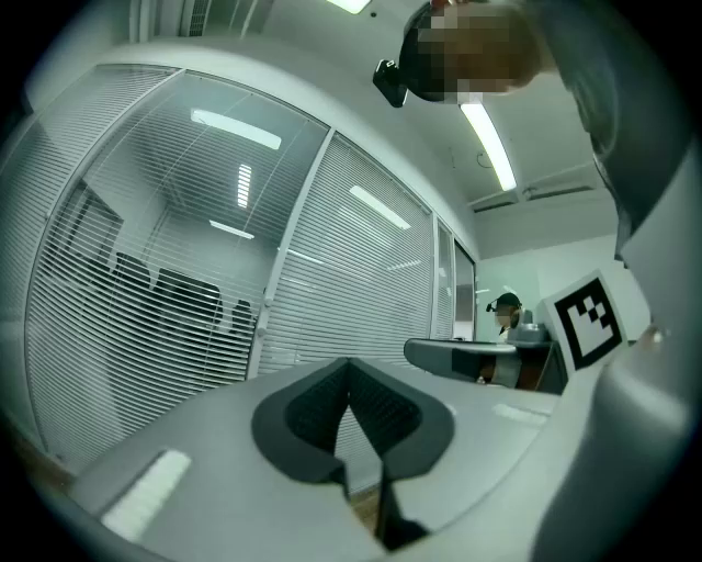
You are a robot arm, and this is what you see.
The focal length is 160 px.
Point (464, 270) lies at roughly 202.5 cm from the camera.
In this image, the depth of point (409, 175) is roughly 140.2 cm.
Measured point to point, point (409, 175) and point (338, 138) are 80.3 cm apart.
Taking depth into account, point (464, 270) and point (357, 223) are 189.8 cm apart.
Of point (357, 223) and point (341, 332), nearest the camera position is point (341, 332).
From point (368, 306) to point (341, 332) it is 20.2 cm.
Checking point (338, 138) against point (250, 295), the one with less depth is point (250, 295).
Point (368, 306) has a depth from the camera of 86.9 cm.
